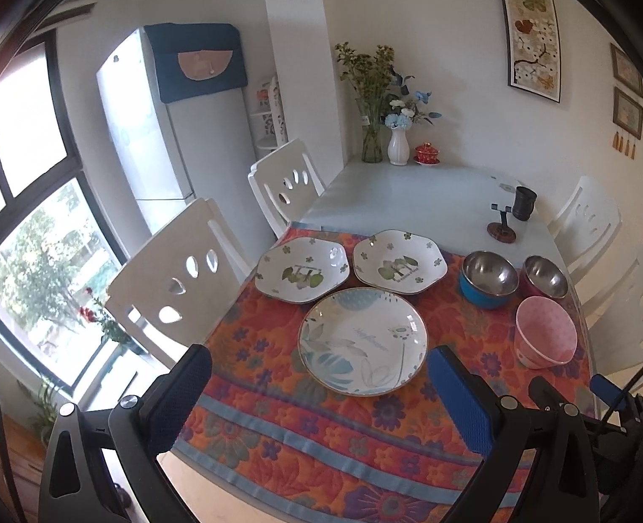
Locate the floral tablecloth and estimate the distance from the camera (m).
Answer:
(321, 433), 0.288 m

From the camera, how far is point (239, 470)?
0.249 m

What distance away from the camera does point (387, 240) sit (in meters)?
0.556

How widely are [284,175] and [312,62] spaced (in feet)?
1.549

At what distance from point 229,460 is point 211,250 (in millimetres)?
452

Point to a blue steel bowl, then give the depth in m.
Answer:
(489, 277), 0.416 m

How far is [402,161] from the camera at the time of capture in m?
0.974

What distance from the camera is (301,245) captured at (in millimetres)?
571

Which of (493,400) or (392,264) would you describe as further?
(392,264)

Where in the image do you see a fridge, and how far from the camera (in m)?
(169,130), 0.778 m

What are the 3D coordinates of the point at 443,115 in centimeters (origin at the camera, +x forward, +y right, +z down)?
(85.9, 50.3, -60.4)

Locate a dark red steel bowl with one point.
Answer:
(545,277)

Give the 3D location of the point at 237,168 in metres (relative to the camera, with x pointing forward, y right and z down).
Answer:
(1.199, -0.419, -0.472)

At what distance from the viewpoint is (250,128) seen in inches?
47.13

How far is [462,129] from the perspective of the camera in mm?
861

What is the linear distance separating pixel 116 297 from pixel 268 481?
1.258ft

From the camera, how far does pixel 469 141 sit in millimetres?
882

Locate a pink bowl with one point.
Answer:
(545,332)

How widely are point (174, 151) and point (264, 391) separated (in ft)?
3.083

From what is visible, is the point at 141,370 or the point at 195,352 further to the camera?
the point at 141,370

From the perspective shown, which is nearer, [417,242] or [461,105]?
[417,242]

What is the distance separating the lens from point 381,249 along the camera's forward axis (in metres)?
0.548
